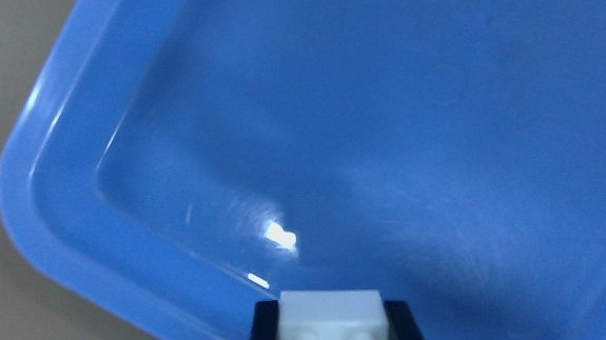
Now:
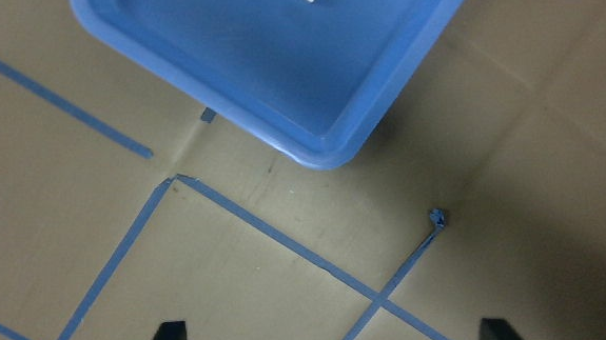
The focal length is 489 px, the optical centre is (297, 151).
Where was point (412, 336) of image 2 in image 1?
out of view
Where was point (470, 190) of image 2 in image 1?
out of view
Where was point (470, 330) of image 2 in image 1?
out of view
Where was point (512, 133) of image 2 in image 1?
out of view
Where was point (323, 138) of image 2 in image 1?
out of view
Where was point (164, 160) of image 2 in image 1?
out of view
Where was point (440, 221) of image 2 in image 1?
out of view
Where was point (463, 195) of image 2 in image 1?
out of view
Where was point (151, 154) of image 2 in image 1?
out of view
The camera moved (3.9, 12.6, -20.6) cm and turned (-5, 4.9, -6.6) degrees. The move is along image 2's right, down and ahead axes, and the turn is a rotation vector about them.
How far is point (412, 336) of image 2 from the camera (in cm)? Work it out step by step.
In image 1: out of view, so can't triangulate
Depth ≈ 50.6 cm
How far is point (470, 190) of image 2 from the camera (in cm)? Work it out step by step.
In image 1: out of view, so can't triangulate
Depth ≈ 46.5 cm
